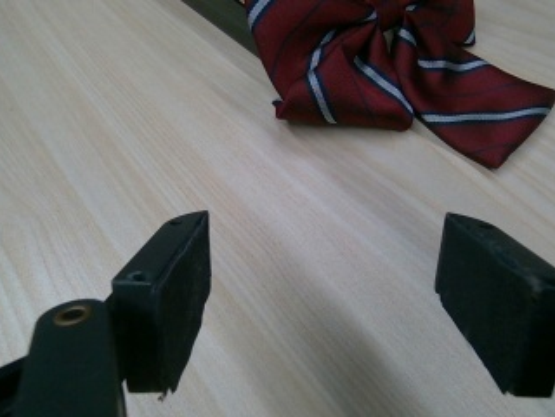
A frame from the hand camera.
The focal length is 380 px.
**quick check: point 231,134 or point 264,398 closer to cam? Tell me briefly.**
Of point 231,134 and point 264,398, the lower depth value goes to point 264,398.

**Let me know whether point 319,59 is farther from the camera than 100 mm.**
Yes

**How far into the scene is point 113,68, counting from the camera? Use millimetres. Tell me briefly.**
The distance from the camera to point 113,68 is 228 mm.

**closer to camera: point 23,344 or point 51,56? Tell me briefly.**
From the camera's viewpoint, the closer of point 23,344 and point 51,56 is point 23,344.

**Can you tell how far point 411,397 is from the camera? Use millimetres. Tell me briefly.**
Measured from the camera, point 411,397 is 133 mm away.

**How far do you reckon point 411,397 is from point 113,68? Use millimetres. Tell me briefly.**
As the crow flies, point 411,397 to point 113,68 is 231 mm.

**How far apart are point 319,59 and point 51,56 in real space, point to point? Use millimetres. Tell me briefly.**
Straight-line distance, point 319,59 to point 51,56: 174 mm.

